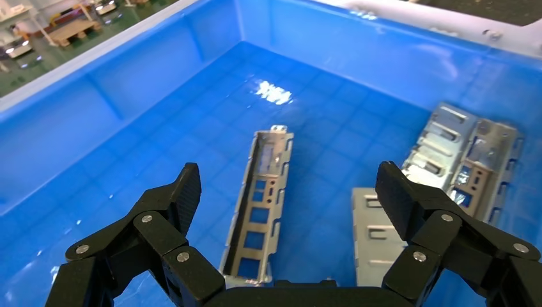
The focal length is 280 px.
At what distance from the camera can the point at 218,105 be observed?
357 mm

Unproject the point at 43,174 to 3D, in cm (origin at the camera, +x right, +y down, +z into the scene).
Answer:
(-25.7, 2.0, 31.0)

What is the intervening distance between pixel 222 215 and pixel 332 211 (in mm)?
103

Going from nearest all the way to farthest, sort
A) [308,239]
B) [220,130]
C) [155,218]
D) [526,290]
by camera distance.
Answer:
[526,290] → [155,218] → [308,239] → [220,130]

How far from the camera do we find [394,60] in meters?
0.293

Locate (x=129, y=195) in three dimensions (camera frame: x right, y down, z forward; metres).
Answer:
(-0.150, 0.041, 0.291)

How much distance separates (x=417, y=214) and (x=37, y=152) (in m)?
0.361

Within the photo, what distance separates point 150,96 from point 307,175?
236mm

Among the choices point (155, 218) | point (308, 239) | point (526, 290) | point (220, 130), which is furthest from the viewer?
point (220, 130)

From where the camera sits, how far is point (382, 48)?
29.3 cm

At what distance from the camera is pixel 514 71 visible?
23.1 cm

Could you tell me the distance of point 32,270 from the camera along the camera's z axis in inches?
10.07

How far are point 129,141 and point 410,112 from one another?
0.331 m

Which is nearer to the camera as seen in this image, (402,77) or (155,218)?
(155,218)

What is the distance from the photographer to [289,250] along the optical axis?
23.4 centimetres

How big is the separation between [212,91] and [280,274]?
0.254 metres

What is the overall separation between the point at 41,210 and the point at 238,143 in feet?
0.723

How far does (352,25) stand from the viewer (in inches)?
11.75

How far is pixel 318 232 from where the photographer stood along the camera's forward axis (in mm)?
239

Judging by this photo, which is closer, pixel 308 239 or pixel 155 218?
pixel 155 218

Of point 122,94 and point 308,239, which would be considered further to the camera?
point 122,94

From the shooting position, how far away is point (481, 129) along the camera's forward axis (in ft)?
0.858

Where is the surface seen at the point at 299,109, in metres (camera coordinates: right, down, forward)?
(0.033, -0.057, 0.334)
